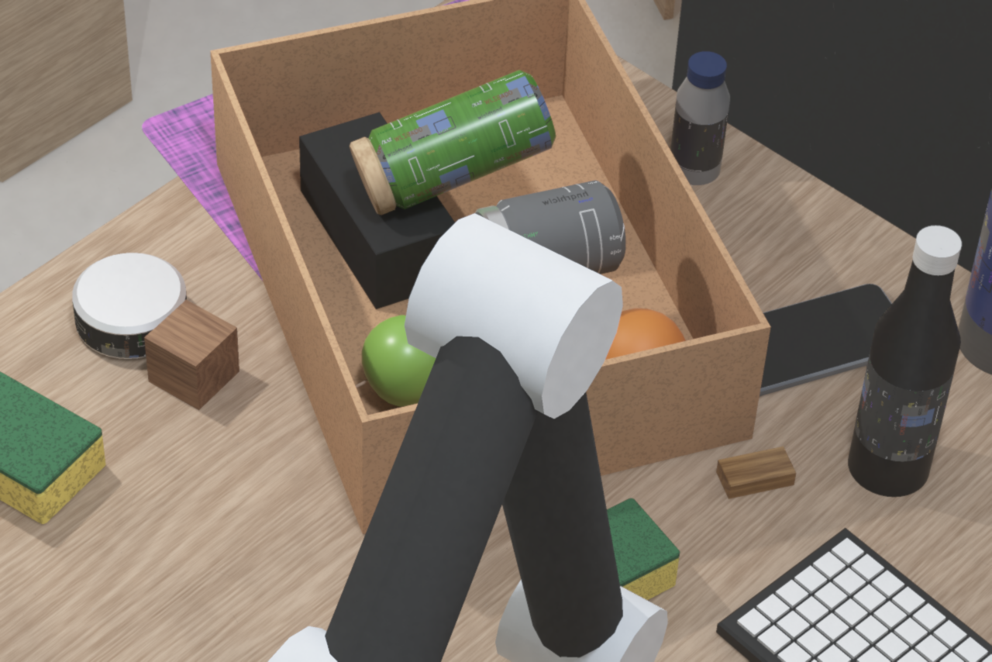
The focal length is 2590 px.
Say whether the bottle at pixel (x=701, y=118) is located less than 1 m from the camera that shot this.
no

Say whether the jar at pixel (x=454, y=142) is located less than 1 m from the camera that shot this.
no

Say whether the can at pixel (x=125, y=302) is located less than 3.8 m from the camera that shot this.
yes

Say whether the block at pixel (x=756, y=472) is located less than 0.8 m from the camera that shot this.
no

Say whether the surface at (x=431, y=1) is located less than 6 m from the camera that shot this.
yes

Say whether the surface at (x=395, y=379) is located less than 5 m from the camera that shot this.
yes

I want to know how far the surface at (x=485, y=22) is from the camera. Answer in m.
approx. 2.07 m

